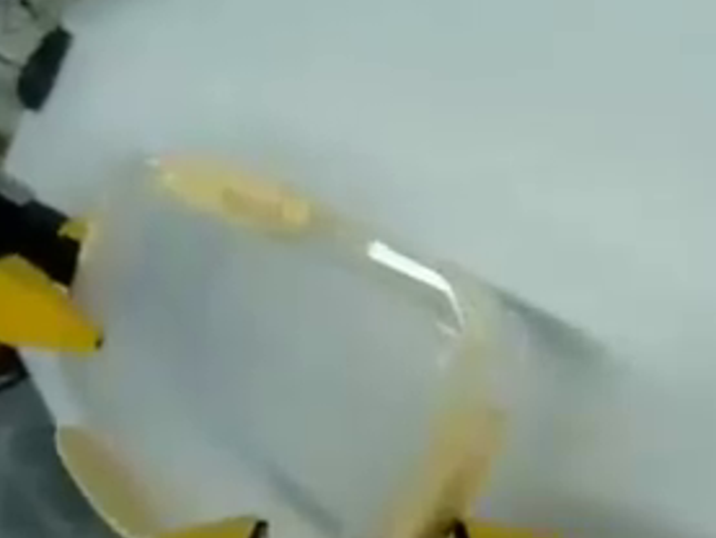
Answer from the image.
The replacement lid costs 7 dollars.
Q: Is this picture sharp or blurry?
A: Blurry
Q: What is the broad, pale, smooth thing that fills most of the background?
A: A white tabletop or similar surface
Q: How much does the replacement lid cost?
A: 7 dollars
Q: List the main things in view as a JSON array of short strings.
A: ["clear container with yellowish parts", "white surface", "yellow gripper fingers", "small black object"]
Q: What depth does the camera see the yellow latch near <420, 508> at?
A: 4.4 in
